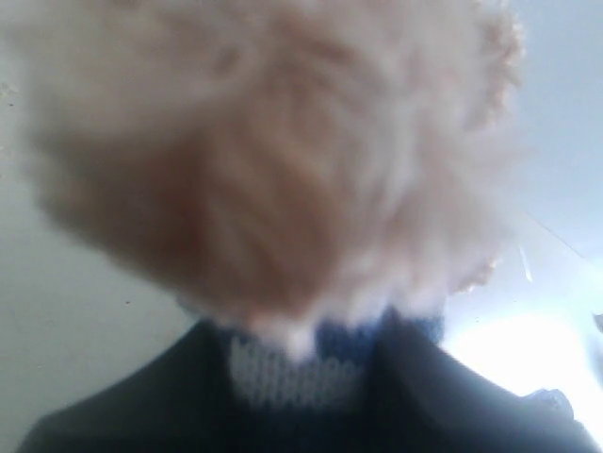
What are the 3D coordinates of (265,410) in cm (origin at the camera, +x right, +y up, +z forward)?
(-0.7, -4.3, 9.7)

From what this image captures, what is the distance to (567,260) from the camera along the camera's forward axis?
49.28 inches

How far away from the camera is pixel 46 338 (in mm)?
241

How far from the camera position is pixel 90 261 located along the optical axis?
10.85 inches

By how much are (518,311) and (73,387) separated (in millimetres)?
749

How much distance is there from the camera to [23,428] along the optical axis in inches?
8.59

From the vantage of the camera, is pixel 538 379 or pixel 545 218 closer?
pixel 538 379

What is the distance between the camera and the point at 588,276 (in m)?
1.364

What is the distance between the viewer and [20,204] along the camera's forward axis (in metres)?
0.259

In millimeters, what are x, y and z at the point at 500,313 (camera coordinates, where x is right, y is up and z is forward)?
(316, -170, 736)

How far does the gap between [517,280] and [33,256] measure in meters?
0.836

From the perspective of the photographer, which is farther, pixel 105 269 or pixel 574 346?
pixel 574 346

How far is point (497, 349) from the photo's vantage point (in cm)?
66.9

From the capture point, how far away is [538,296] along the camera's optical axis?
3.036 ft

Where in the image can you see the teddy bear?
(273, 161)

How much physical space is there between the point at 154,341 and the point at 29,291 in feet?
0.249

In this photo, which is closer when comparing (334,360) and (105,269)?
(334,360)

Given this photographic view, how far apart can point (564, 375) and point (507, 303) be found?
213 millimetres
